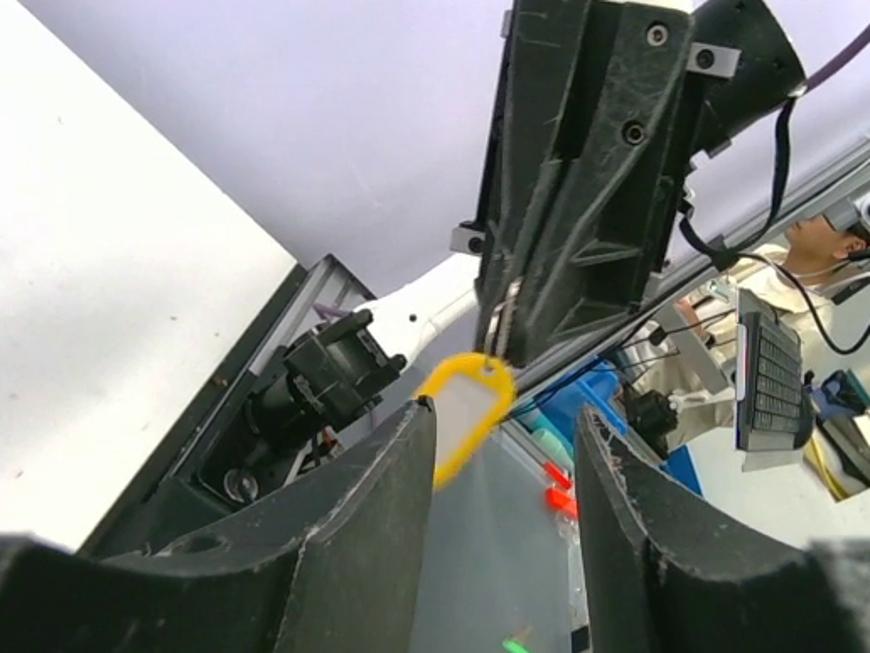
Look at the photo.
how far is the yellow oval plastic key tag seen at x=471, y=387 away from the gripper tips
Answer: 0.8 inches
